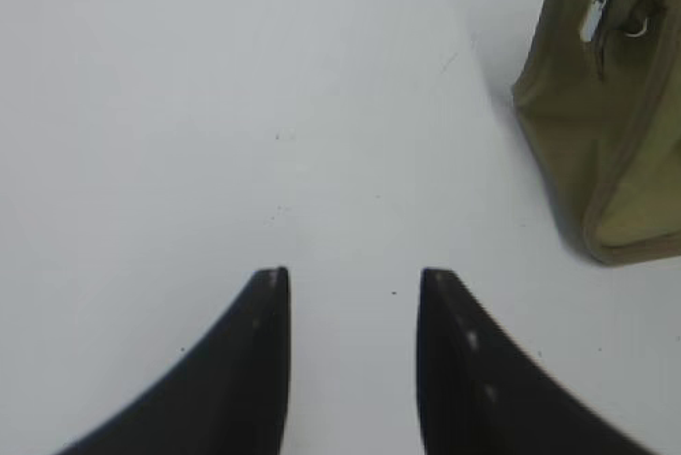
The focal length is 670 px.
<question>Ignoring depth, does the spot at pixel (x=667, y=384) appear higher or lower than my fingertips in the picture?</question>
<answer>lower</answer>
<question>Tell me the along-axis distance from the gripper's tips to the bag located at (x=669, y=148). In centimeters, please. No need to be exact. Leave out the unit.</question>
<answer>23</answer>
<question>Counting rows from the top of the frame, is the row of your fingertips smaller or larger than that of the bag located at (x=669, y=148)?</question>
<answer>larger</answer>
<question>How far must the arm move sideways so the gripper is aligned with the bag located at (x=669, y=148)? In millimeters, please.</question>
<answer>165 right</answer>
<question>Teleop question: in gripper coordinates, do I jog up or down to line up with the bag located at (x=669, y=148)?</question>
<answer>down</answer>
